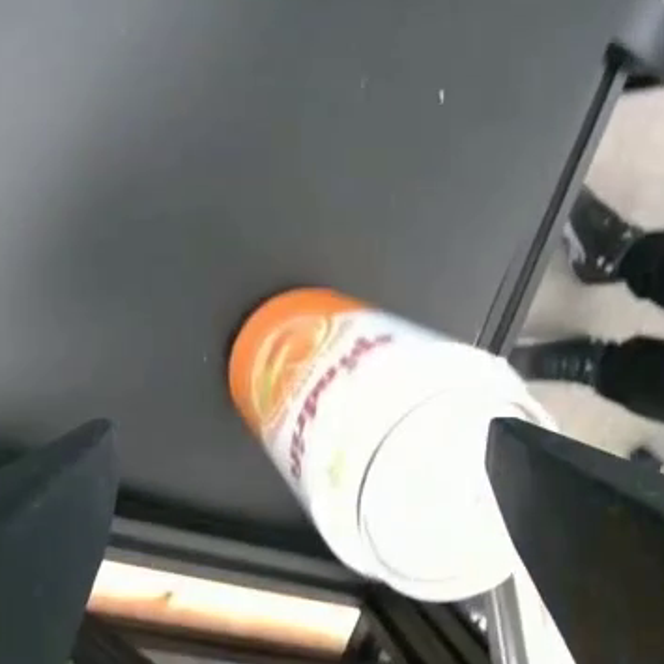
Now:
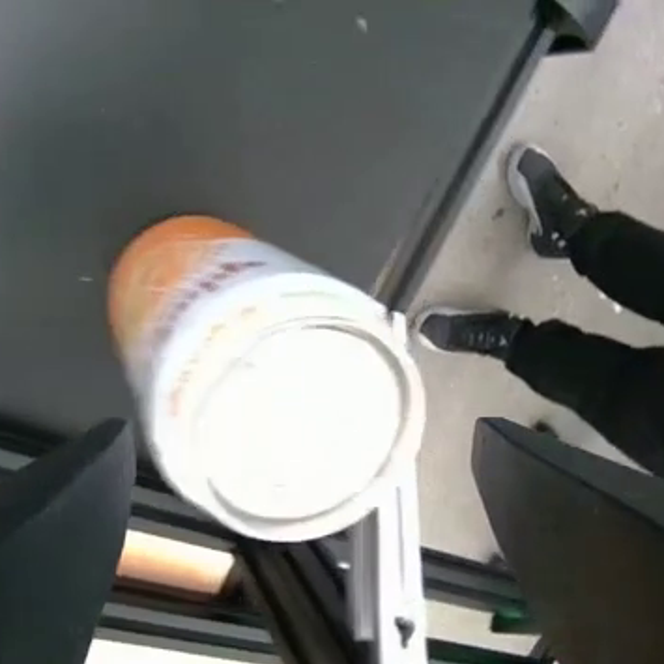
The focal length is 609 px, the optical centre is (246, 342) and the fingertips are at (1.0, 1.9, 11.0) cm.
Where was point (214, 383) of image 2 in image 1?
[370, 457]
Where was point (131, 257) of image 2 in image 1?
[250, 334]
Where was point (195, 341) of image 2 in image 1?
[343, 417]
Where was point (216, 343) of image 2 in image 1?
[364, 418]
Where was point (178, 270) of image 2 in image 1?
[308, 346]
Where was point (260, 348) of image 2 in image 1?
[408, 420]
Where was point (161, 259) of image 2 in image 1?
[286, 336]
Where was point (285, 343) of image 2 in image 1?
[430, 413]
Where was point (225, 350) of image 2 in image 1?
[375, 424]
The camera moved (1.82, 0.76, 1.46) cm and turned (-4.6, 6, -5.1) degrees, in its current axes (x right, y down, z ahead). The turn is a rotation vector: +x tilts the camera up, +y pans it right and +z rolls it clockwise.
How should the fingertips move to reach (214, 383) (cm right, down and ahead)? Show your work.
Same point in image 1: (370, 457)
Lens distortion: small
With the camera's turn undone = (370, 457) rotated by (4.6, -6, 5.1) degrees = (295, 413)
Disparity in x = 295 - 214 = 81 px
Pixels from centre = 295 - 246 = 49 px
Depth = (focal length · move right - pixels from centre · move ahead) / disparity = (609 · 1.82 - 49 · 1.46) / 81 = (1108.38 - 71.54) / 81 = 1036.84 / 81 = 12.8 cm
Right of the camera = (x - centre x) · depth / focal length = (214 - 246) · 12.8 / 609 = -0.7 cm
Down from the camera = (y - centre y) · depth / focal length = (383 - 342) · 12.8 / 609 = 0.9 cm
From the fingertips = (right, down, depth) - fingertips = (-0.7, 0.9, 12.8) - (1.0, 1.9, 11.0) = (-1.7, -1.0, 1.8) cm
Is that point where the fingertips would close? no
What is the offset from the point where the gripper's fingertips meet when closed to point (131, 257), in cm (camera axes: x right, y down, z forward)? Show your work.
Same point in image 1: (250, 334)
Lens distortion: small
With the camera's turn undone = (250, 334) rotated by (4.6, -6, 5.1) degrees = (189, 282)
Disparity in x = 189 - 131 = 58 px
Pixels from centre = 189 - 246 = -57 px
Depth = (focal length · move right - pixels from centre · move ahead) / disparity = (609 · 1.82 - (-57) · 1.46) / 58 = (1108.38 - (-83.22)) / 58 = 1191.6 / 58 = 20.5 cm
Right of the camera = (x - centre x) · depth / focal length = (131 - 246) · 20.5 / 609 = -3.9 cm
Down from the camera = (y - centre y) · depth / focal length = (257 - 342) · 20.5 / 609 = -2.9 cm
From the fingertips = (right, down, depth) - fingertips = (-3.9, -2.9, 20.5) - (1.0, 1.9, 11.0) = (-4.9, -4.8, 9.5) cm
Is that point where the fingertips would close? no
